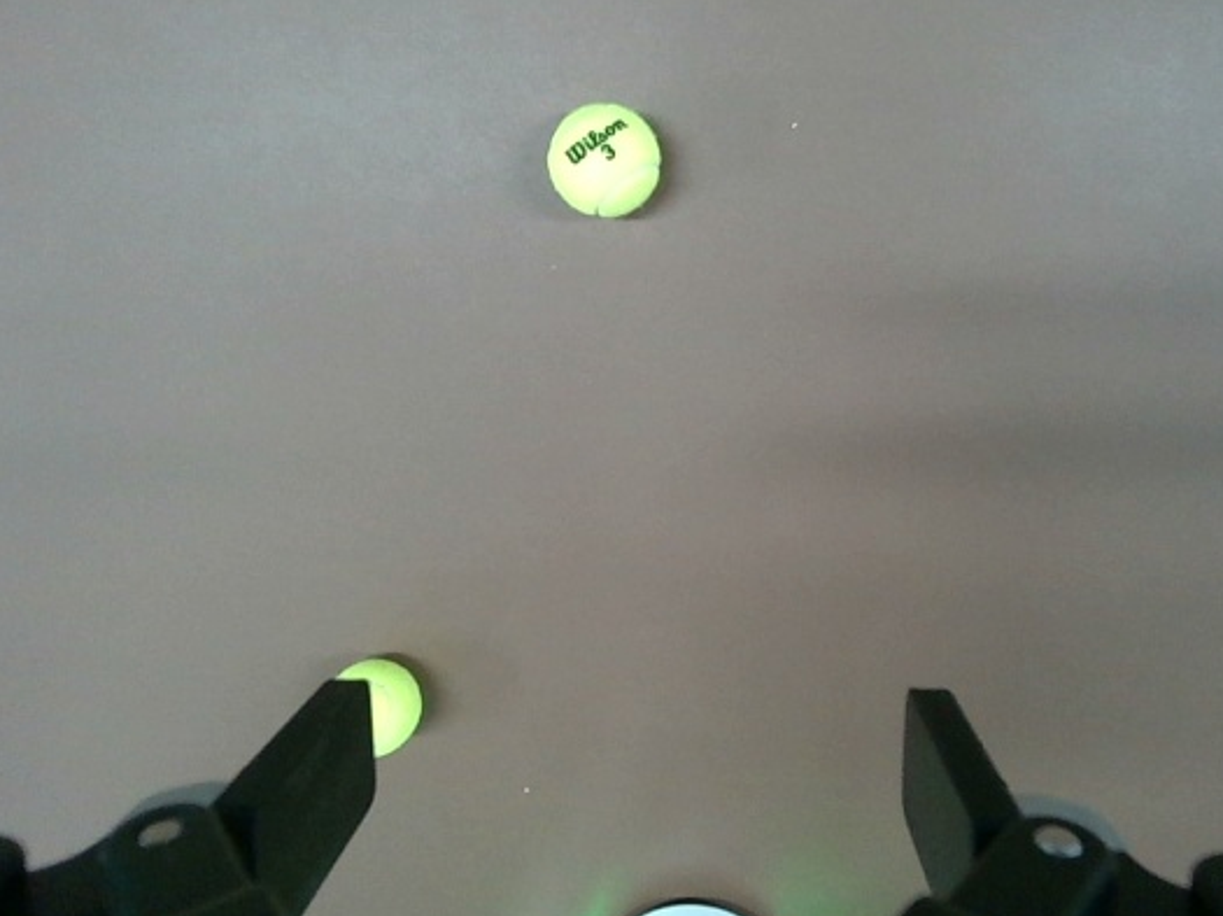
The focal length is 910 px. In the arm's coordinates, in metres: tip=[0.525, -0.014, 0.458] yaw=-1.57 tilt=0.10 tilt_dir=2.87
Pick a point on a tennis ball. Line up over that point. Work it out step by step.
Tennis ball: pixel (604, 159)
Spot straight below the gripper: (700, 363)
Error right in the picture ≈ -0.052 m
Error up in the picture ≈ 0.132 m
Picture right, in the arm's axes = (cos(yaw), sin(yaw)) = (cos(-1.57), sin(-1.57)) = (0.001, -1.000)
Picture up, in the arm's axes = (-sin(yaw), cos(yaw)) = (1.000, 0.001)
Move = error right · picture right + error up · picture up = -0.052 · (0.001, -1.000) + 0.132 · (1.000, 0.001) = (0.132, 0.052) m
New position = tip + move = (0.525, -0.014) + (0.132, 0.052) = (0.657, 0.038) m
Distance to move = √(0.132² + 0.052²) = 0.142 m
Lined up to begin with (within 0.02 m)? 0.142 ≥ 0.02, so no
